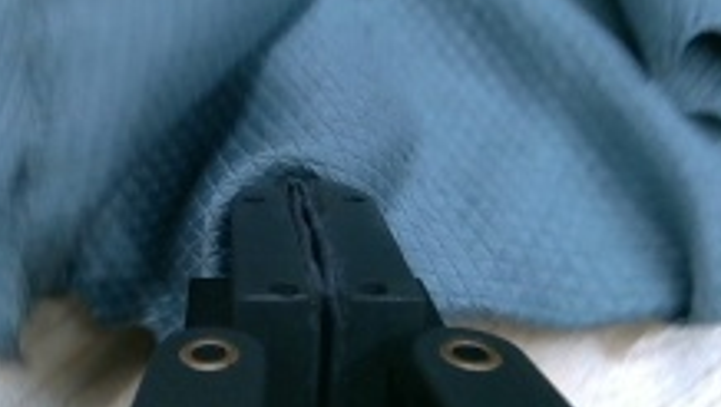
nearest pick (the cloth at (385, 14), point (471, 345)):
point (471, 345)
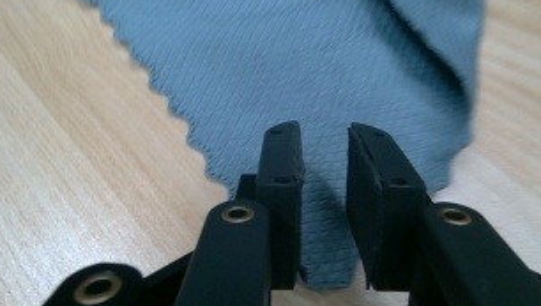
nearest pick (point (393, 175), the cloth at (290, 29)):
point (393, 175)
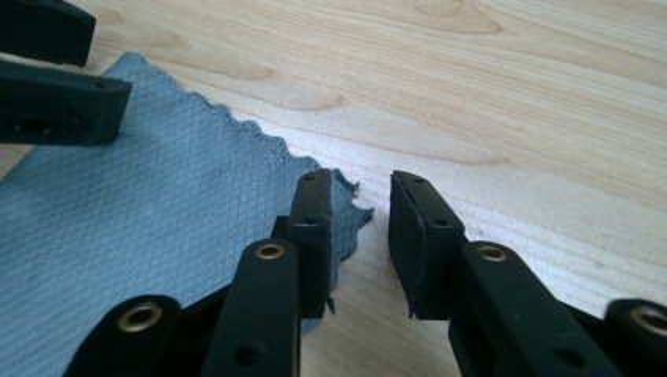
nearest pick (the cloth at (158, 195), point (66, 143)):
point (66, 143)
